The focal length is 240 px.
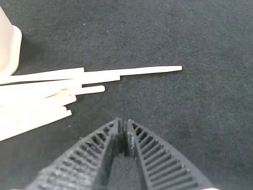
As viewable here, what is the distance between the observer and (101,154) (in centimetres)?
10.4

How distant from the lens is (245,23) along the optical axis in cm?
22.9

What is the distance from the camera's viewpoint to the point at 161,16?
24.2cm

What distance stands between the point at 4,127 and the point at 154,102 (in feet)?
0.399

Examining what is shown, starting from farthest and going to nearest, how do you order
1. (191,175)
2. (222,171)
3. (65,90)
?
1. (65,90)
2. (222,171)
3. (191,175)

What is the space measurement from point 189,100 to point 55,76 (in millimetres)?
120

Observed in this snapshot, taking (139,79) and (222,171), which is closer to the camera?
(222,171)

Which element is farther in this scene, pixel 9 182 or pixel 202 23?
pixel 202 23

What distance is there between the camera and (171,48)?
8.73 inches

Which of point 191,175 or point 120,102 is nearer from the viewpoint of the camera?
point 191,175

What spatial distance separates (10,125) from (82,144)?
0.113m

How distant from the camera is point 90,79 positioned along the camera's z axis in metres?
0.212

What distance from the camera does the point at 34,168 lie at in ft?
0.598

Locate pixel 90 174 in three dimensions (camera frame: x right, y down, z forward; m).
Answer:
(-0.014, 0.030, 0.092)

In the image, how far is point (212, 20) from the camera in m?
0.234

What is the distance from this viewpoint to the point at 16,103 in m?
0.203

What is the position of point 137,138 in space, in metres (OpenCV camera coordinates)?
(0.005, 0.022, 0.118)

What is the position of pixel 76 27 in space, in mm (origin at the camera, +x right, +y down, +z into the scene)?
(-51, -69, 243)

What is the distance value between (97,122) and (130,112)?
28mm

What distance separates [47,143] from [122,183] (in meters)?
0.067

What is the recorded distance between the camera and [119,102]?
0.659 ft

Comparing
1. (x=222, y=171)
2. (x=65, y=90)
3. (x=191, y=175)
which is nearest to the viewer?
(x=191, y=175)

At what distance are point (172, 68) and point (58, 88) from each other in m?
0.102
